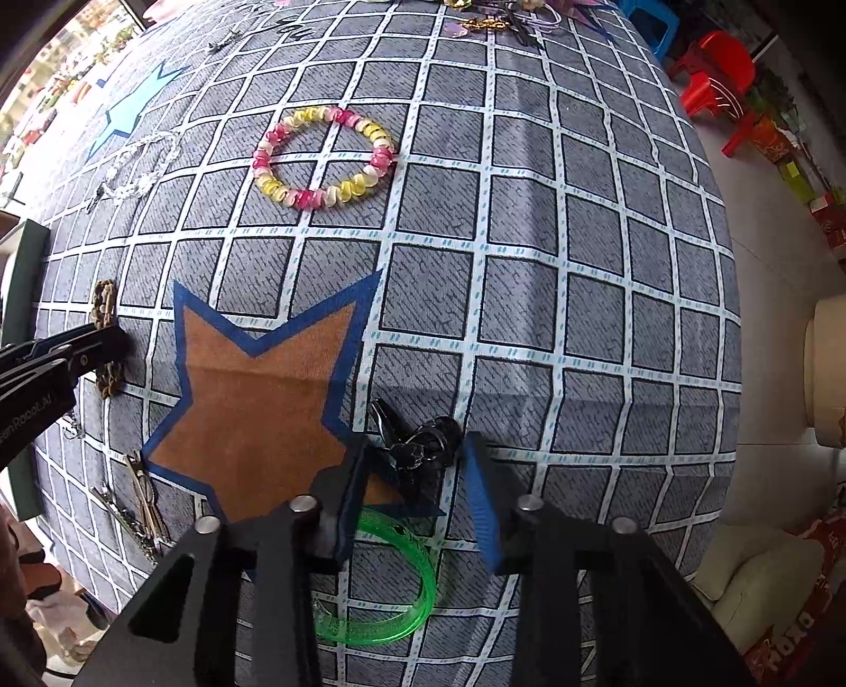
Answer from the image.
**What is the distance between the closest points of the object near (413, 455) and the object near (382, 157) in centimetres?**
8.5 cm.

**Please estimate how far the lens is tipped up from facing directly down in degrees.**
6°.

